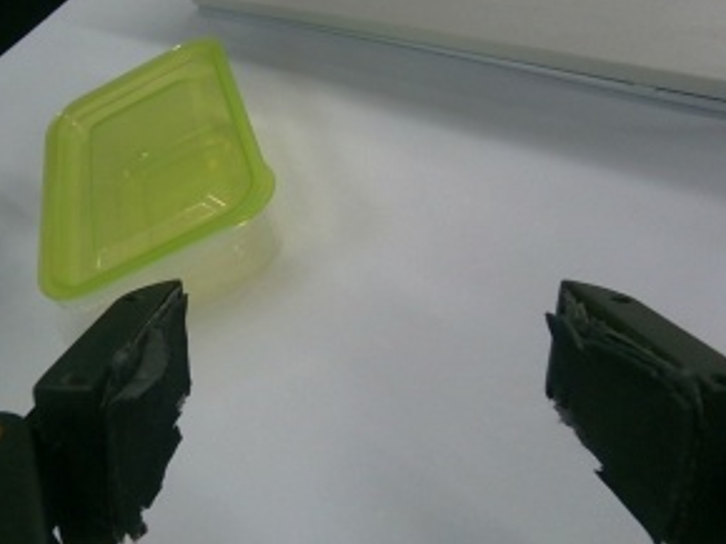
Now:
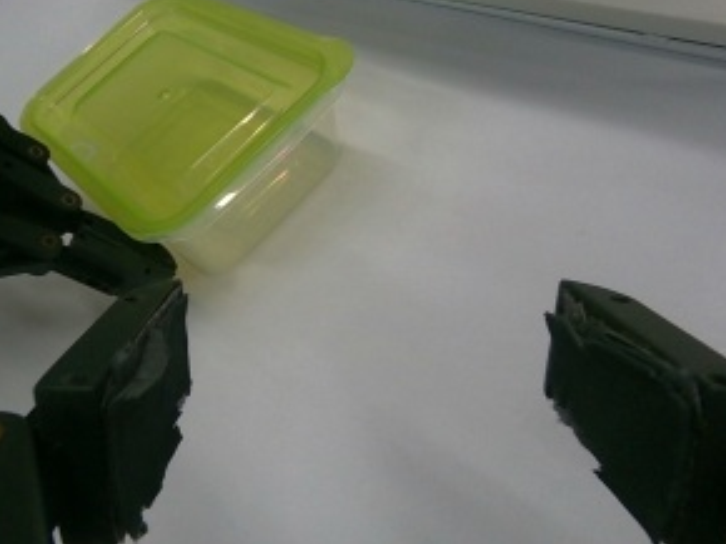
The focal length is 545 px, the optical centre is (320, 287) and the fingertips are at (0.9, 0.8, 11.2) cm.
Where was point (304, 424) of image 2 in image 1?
[297, 437]
